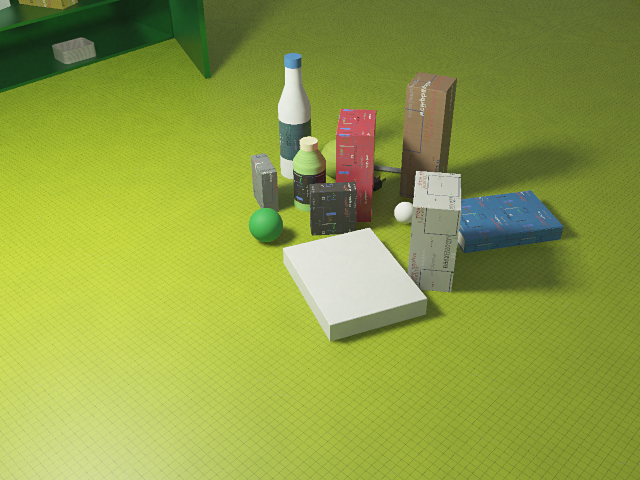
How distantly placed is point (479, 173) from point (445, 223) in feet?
1.302

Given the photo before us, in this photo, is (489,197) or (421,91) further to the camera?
(489,197)

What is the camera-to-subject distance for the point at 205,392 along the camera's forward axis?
2.986 feet

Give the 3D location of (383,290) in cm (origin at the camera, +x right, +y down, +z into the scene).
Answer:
(9.2, 7.3, 102.6)

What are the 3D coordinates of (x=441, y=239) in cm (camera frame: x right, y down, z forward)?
(17.4, -0.1, 101.7)

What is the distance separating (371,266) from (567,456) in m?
0.388

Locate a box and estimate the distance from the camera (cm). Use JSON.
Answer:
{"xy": [426, 128], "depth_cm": 119.8}

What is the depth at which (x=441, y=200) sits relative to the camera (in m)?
1.005

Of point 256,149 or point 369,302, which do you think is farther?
point 256,149

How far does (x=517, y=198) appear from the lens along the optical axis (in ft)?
4.059

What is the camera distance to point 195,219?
123.8 centimetres

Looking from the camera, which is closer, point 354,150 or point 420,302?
point 420,302

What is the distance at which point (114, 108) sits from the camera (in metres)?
1.613

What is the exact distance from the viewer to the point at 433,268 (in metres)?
1.049

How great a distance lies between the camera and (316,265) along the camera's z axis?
1.076 meters

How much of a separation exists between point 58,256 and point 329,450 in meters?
0.583

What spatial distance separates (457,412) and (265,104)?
0.958 m

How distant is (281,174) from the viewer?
136.3 centimetres
